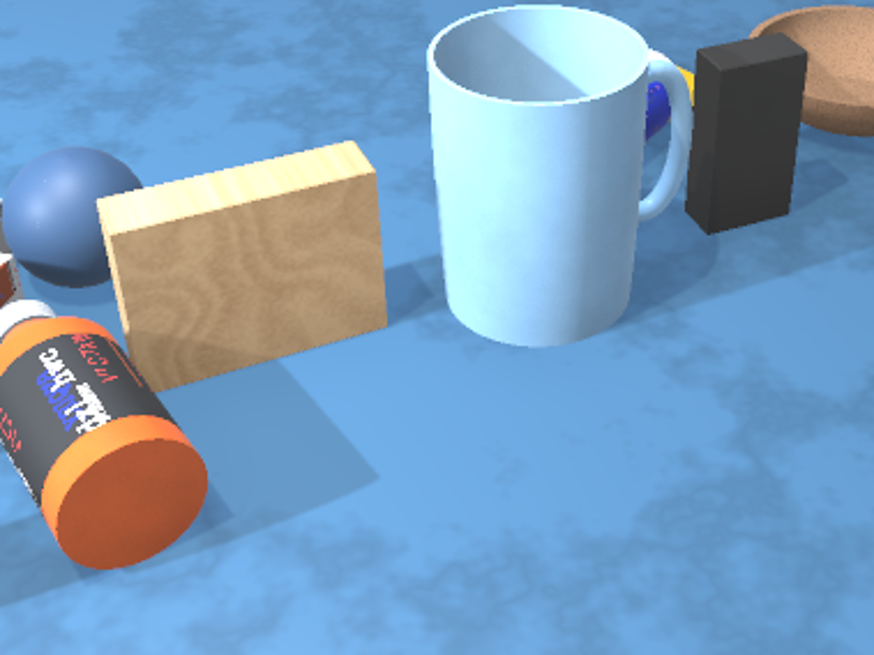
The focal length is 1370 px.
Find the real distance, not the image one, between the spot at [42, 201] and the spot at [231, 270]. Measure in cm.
10.5 centimeters.
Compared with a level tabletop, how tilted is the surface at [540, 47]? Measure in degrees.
90 deg.
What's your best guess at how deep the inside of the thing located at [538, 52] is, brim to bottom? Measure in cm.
12.0 centimeters.
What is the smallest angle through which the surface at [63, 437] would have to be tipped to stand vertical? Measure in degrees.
60 deg.
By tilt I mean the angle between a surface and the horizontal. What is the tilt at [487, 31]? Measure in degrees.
90 deg.
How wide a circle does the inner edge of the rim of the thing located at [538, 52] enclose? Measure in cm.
9.0 centimeters.
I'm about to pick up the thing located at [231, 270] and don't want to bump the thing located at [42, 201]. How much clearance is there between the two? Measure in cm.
4.0 centimeters.
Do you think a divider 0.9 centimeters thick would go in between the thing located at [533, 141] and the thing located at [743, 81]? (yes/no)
Yes.
